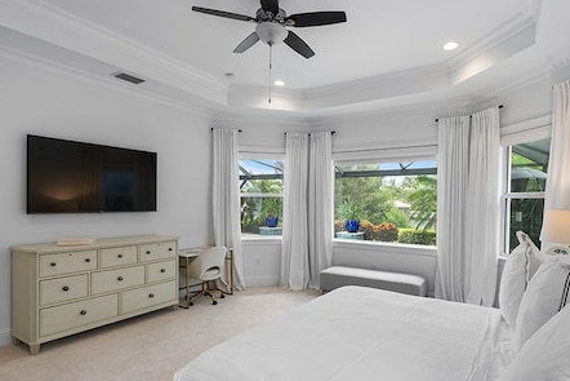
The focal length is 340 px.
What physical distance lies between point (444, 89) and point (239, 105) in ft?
8.45

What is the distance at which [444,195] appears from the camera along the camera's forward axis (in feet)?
13.5

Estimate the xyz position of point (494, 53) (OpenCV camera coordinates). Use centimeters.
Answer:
(195, -126, 302)

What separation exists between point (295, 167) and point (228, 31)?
2398 millimetres

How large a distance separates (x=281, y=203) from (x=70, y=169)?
9.26 feet

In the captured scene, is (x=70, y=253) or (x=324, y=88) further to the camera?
(x=324, y=88)

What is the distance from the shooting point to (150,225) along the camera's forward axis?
4.32m

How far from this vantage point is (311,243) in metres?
5.14

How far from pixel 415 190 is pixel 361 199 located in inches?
32.2

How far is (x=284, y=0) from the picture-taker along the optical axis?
2.64 meters

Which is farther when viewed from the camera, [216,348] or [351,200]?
[351,200]

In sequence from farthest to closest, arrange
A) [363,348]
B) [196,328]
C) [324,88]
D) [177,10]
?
[324,88] → [196,328] → [177,10] → [363,348]

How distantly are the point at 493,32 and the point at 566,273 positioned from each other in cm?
241

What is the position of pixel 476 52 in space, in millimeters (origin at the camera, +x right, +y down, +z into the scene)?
(1883, -1347, 3208)

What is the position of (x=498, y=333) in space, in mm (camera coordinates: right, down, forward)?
(1128, 754, 1682)

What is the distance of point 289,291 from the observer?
492cm

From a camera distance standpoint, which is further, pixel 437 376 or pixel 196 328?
pixel 196 328

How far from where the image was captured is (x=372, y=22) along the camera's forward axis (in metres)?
2.87

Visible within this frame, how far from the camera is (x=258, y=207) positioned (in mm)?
5449

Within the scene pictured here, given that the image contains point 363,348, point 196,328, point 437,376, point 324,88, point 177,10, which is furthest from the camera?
point 324,88

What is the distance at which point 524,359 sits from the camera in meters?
0.96

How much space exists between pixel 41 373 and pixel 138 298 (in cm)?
110

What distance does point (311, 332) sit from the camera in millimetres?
1738
